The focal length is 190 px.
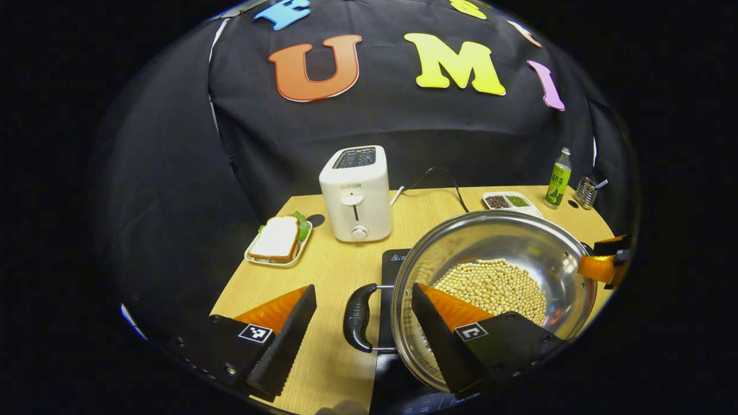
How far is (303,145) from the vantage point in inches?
21.11

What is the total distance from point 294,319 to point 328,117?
56.4cm

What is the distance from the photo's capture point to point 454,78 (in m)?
0.41

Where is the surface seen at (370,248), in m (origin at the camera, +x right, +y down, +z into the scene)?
(0.003, 0.090, 0.355)

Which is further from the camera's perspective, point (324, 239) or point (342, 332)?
point (324, 239)

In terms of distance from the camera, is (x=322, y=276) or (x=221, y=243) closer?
(x=322, y=276)

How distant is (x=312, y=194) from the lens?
627 mm

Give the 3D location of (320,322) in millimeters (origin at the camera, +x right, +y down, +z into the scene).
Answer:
(-71, 191, 219)

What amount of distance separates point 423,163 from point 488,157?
0.807 ft

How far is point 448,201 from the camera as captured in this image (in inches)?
18.72

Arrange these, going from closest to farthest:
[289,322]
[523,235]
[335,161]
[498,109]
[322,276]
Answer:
[289,322], [523,235], [322,276], [335,161], [498,109]

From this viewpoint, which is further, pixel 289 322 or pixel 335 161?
pixel 335 161

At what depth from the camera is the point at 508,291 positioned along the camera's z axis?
17.0 centimetres

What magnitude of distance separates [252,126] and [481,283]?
2.406ft

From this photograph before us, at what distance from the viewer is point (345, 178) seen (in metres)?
0.30

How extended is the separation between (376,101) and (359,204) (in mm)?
384

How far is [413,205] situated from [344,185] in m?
0.24

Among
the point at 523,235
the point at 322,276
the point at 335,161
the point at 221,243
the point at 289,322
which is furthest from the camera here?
the point at 221,243

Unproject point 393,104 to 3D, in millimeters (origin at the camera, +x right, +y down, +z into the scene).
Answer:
(75, -347, 475)

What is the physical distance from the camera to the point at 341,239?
0.37 m

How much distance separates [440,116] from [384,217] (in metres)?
0.41

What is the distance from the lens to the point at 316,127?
0.51 meters

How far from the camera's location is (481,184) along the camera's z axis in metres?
0.59
